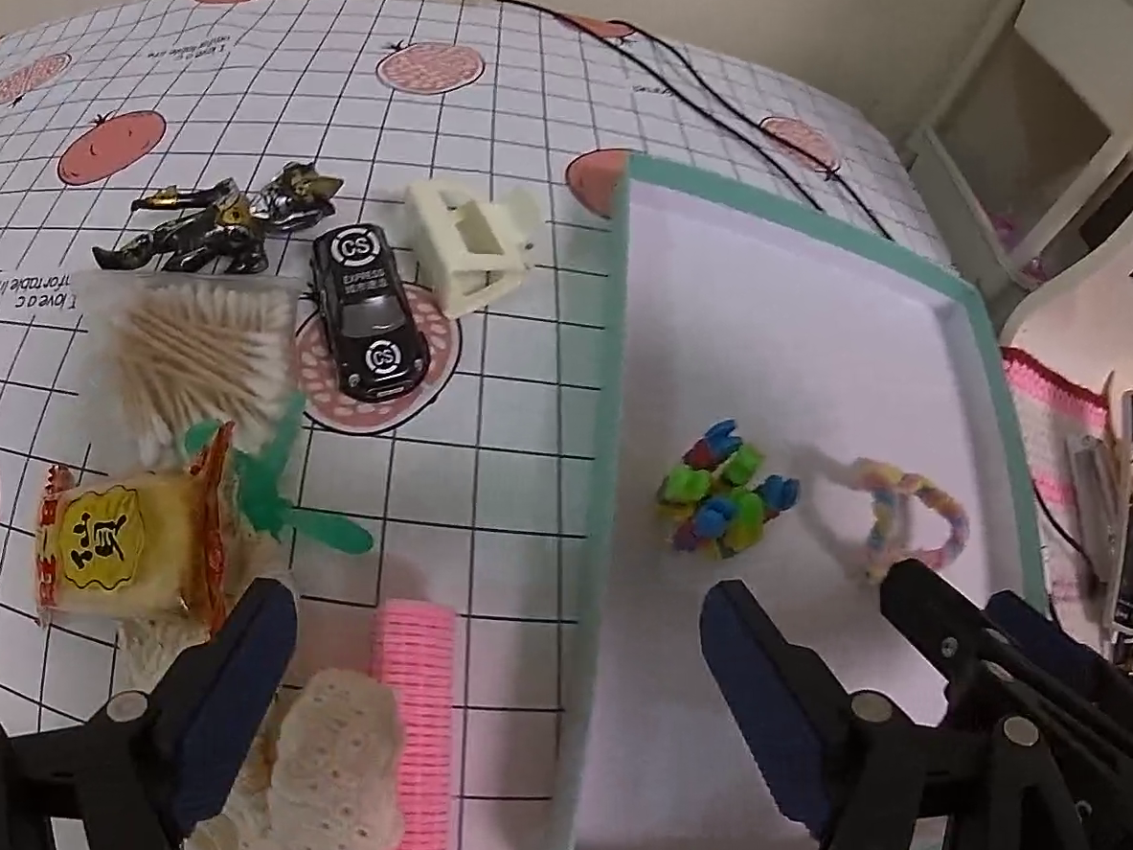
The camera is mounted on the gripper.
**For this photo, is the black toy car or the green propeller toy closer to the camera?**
green propeller toy

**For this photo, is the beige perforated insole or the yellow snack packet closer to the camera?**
beige perforated insole

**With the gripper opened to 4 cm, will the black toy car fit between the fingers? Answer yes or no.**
Yes

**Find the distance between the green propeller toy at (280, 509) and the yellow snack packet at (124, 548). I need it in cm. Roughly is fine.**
5

